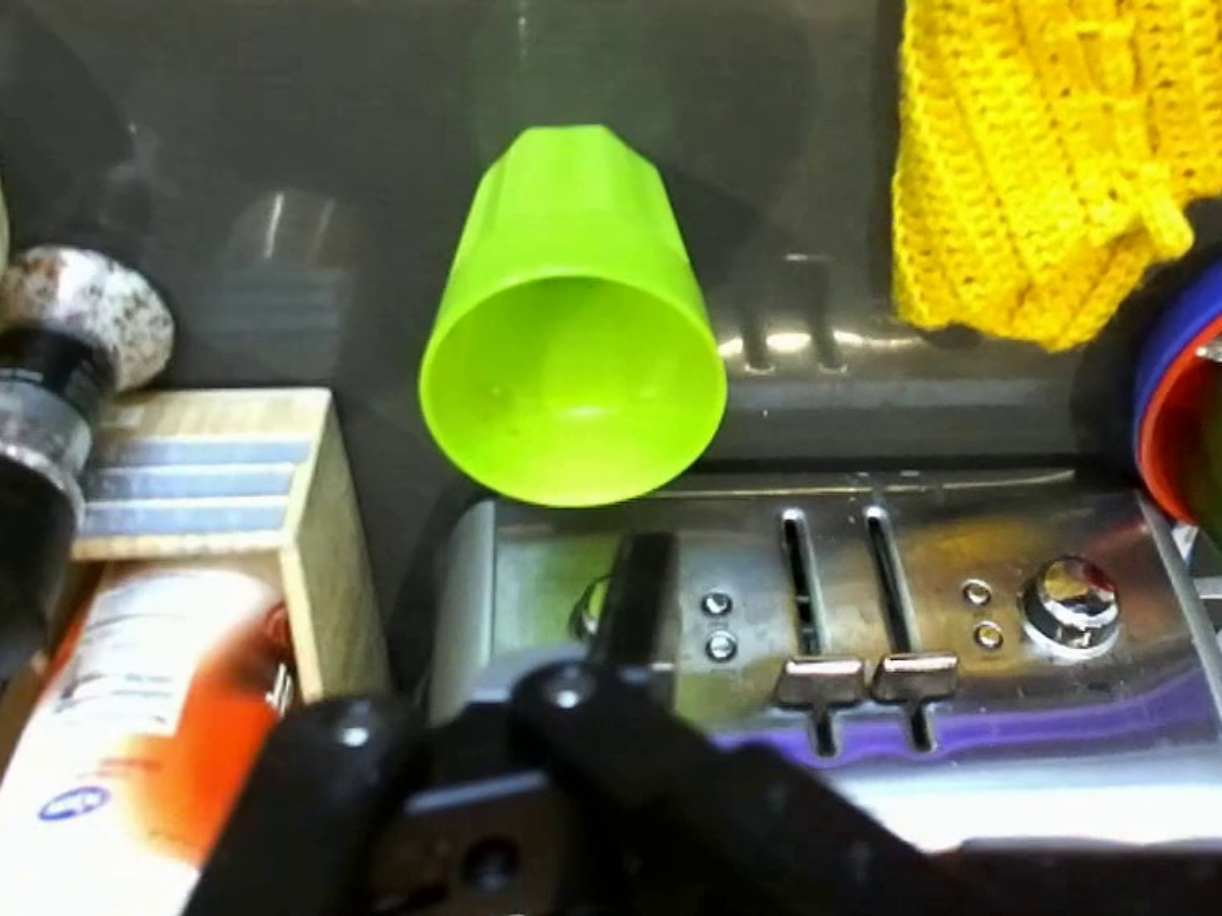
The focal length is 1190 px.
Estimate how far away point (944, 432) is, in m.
0.514
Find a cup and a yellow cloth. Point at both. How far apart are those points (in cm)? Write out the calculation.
Cup: at (568, 361), depth ≈ 38.5 cm
Yellow cloth: at (1166, 29), depth ≈ 36.0 cm
Difference across the image ≈ 21.0 cm
Depth difference = 38.5 - 36.0 = 2.5 cm
Straight-line distance = √(difference across the image² + depth difference²) = √(21.0² + 2.5²) = 21.1 cm
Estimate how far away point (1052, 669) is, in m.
0.436
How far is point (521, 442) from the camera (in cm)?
37.3
